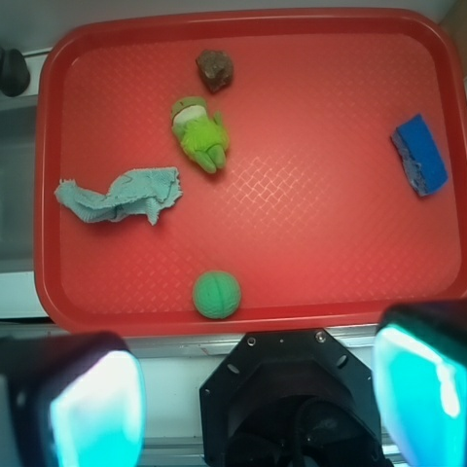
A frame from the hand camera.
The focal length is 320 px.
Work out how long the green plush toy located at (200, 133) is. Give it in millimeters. 74
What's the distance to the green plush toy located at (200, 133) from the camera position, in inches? 11.0
